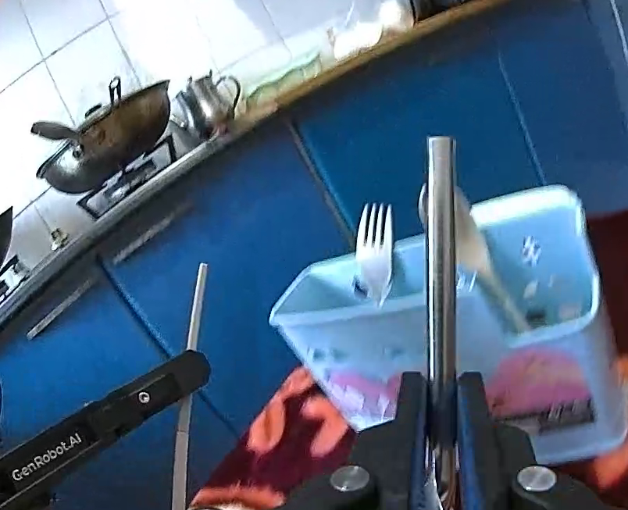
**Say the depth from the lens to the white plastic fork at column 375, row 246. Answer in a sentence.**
In camera coordinates, the white plastic fork at column 375, row 246 has a depth of 30.0 cm.

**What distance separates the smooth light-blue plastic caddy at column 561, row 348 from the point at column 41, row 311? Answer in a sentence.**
Measured point to point, the smooth light-blue plastic caddy at column 561, row 348 and the point at column 41, row 311 are 74.3 cm apart.

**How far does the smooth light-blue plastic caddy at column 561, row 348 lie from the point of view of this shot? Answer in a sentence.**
The depth at the smooth light-blue plastic caddy at column 561, row 348 is 20.7 cm.

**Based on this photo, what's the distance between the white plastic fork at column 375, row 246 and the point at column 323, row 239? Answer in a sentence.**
The distance of the white plastic fork at column 375, row 246 from the point at column 323, row 239 is about 54.0 cm.

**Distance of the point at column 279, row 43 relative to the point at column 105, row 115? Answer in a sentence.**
The estimated distance from the point at column 279, row 43 to the point at column 105, row 115 is 62.8 cm.

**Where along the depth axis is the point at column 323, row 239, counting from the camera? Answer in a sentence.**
The point at column 323, row 239 lies at roughly 84.0 cm from the camera.

